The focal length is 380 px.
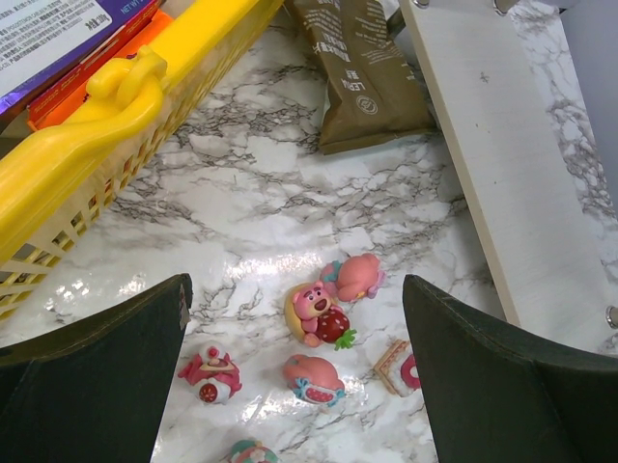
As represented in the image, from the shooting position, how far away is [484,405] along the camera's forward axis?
0.081 meters

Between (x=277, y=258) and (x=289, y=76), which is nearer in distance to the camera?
(x=277, y=258)

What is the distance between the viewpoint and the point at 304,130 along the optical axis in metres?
0.431

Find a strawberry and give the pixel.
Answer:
(333, 326)

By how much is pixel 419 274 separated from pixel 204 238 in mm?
258

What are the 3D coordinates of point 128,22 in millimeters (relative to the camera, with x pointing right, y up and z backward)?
(-99, 116, -203)

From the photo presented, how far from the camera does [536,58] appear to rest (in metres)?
0.680

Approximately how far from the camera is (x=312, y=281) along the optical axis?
15.64 inches

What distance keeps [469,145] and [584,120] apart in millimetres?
429

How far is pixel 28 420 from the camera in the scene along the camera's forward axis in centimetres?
6.5

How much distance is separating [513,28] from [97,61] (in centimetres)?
57.3

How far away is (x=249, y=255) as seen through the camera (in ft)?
1.227

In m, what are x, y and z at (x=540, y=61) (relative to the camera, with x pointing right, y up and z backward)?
(0.417, 0.319, -0.682)

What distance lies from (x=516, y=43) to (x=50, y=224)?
2.022 feet

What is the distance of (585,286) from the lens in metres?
0.490

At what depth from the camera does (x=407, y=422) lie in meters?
0.411

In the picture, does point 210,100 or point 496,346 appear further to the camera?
point 210,100

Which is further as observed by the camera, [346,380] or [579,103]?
[579,103]
